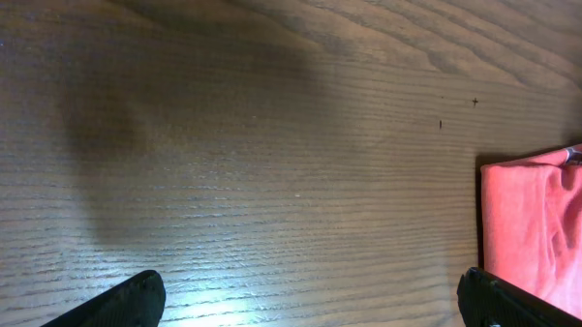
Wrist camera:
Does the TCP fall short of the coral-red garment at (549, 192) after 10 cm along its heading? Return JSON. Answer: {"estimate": true}
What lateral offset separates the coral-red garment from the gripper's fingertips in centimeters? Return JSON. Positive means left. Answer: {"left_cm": -19.3}
